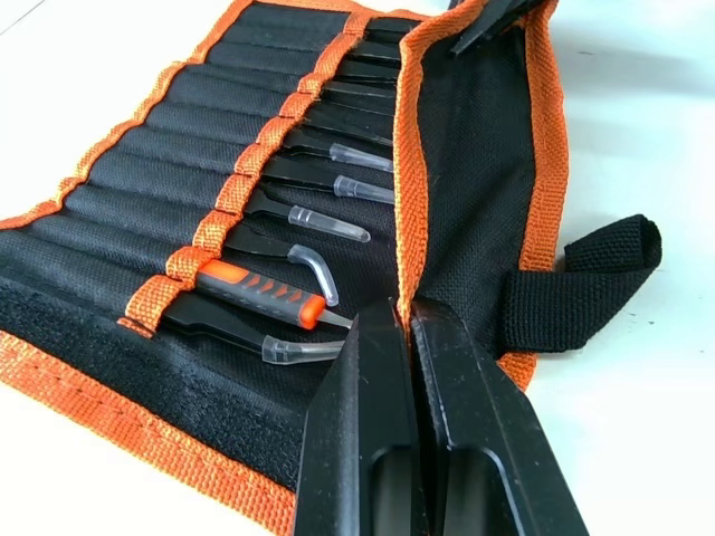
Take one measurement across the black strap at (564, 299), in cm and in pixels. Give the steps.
Real size ≈ 4.8 cm
Opposite edges: (497, 331), (660, 255)
Apparent size = √((660 − 497)² + (331 − 255)²) = 180 px
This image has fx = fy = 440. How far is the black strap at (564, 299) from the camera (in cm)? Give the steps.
Distance from the camera = focal length × real size ÷ apparent size = 440 × 4.8 ÷ 180 = 11.7 cm
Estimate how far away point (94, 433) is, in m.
0.099
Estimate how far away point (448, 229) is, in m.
0.120
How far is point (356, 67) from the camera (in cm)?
17.4
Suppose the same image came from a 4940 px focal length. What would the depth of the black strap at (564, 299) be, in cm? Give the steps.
Distance from the camera = focal length × real size ÷ apparent size = 4940 × 4.8 ÷ 180 = 131.7 cm
